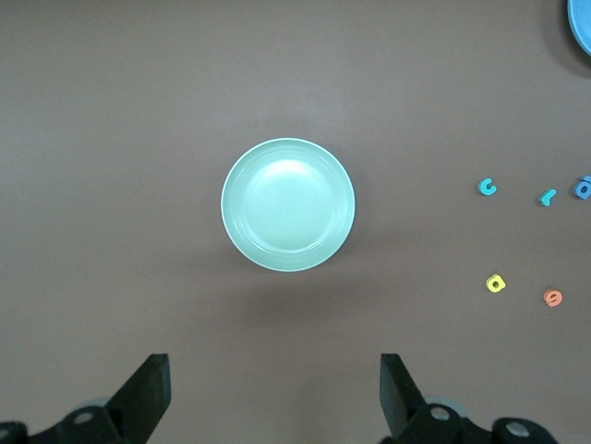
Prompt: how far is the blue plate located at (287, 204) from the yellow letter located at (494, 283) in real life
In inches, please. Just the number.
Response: 14.0

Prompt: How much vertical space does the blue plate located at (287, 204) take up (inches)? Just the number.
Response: 0.8

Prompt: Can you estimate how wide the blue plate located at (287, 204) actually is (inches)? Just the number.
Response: 7.7

